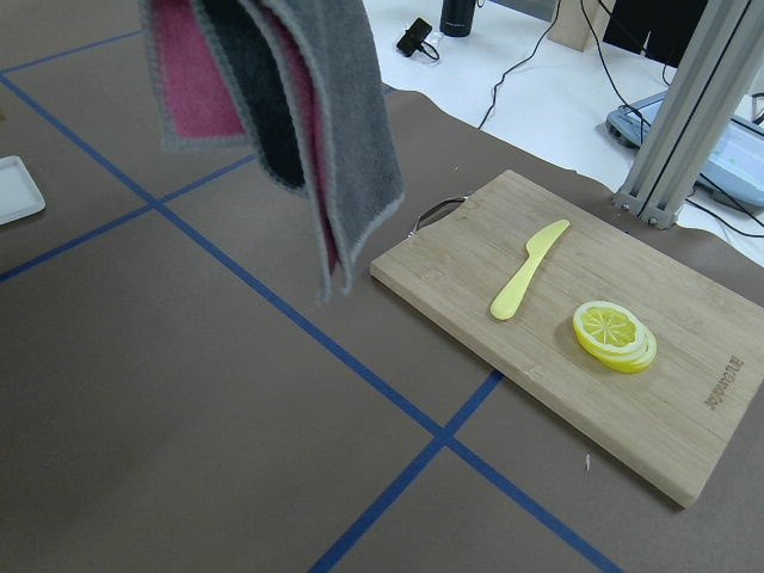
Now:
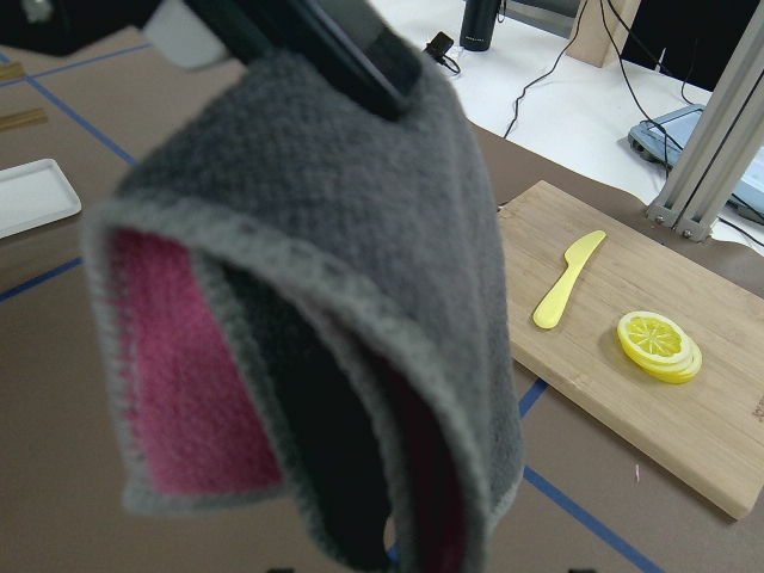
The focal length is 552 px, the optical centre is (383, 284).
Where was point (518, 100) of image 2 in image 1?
[497, 87]
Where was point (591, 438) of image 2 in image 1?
[543, 429]
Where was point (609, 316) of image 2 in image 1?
[567, 307]
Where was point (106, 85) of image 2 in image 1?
[75, 79]
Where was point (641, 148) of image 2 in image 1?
[618, 134]
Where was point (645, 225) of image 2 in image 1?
[610, 213]
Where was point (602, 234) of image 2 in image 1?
[565, 223]
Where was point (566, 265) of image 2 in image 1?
[527, 255]
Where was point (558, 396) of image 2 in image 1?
[513, 387]
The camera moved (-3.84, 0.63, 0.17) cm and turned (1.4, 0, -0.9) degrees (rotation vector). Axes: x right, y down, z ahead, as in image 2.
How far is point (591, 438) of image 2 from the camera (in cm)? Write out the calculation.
Same point in image 1: (543, 429)
Lens distortion: small
With the camera's turn undone = (543, 429) rotated by (-1.4, 0, 0.9) degrees = (542, 446)
Disparity in x = 542 − 591 = -49 px
Pixels from centre = 542 − 383 = 159 px
Depth = (focal length × move right − pixels from centre × move ahead) ÷ disparity = (552 × (-3.84) − 159 × 0.17) ÷ (-49) = (-2119.68 − 27.03) ÷ (-49) = -2146.71 ÷ (-49) = 43.8 cm
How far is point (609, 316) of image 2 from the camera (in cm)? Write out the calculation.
Same point in image 1: (567, 307)
Lens distortion: small
With the camera's turn undone = (567, 307) rotated by (-1.4, 0, 0.9) degrees = (567, 323)
Disparity in x = 567 − 609 = -42 px
Pixels from centre = 567 − 383 = 184 px
Depth = (focal length × move right − pixels from centre × move ahead) ÷ disparity = (552 × (-3.84) − 184 × 0.17) ÷ (-42) = (-2119.68 − 31.28) ÷ (-42) = -2150.96 ÷ (-42) = 51.2 cm
